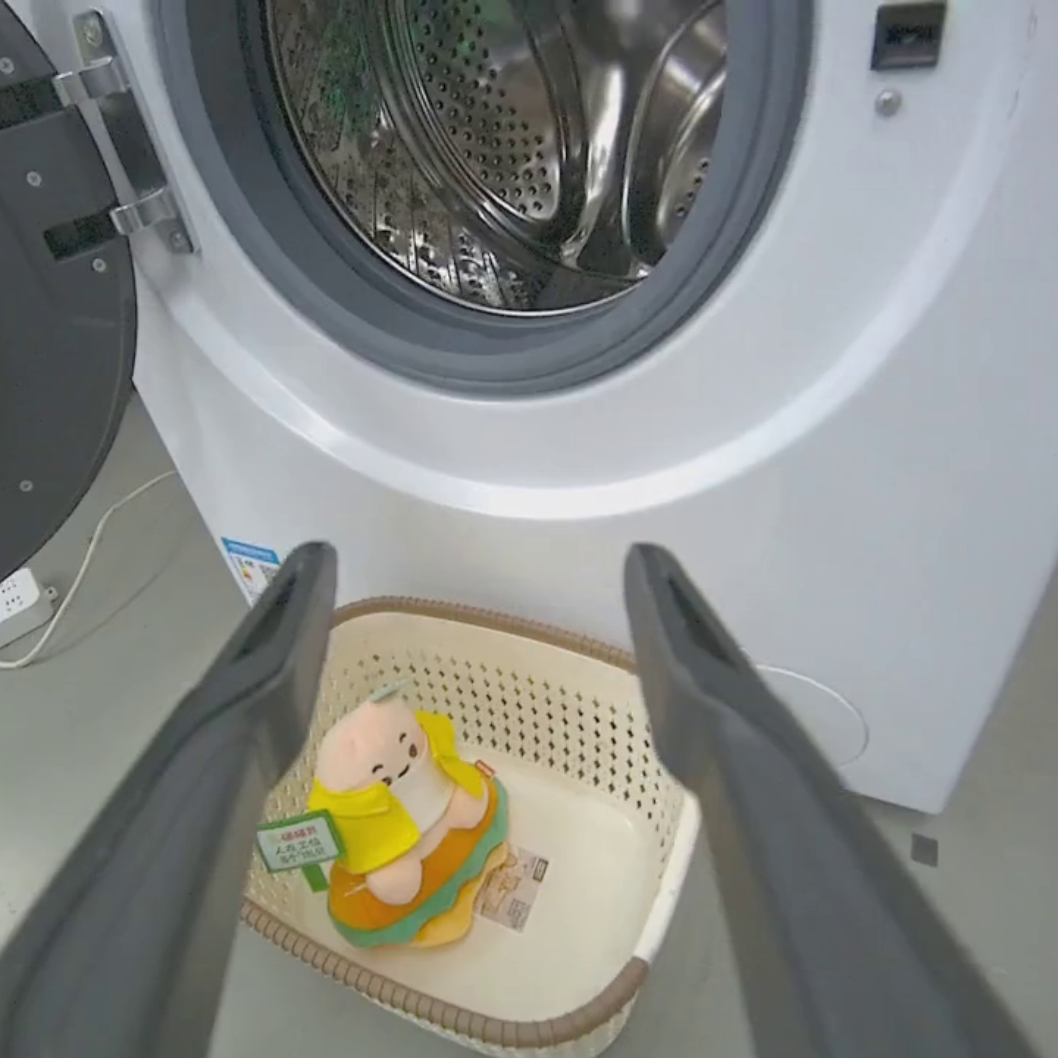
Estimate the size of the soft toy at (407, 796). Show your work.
Actual size ≈ 15.1 cm
Endpoints: (407, 706), (407, 942)
Size in pixels = 942 - 706 = 236 px
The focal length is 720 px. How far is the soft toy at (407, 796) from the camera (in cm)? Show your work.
Distance = focal length × actual size / size in pixels = 720 × 15.1 / 236 = 46.1 cm
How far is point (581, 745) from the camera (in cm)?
53.4
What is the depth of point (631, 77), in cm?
62.3
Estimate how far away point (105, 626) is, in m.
0.835
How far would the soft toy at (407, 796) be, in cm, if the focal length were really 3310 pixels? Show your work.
Distance = focal length × actual size / size in pixels = 3310 × 15.1 / 236 = 211.8 cm
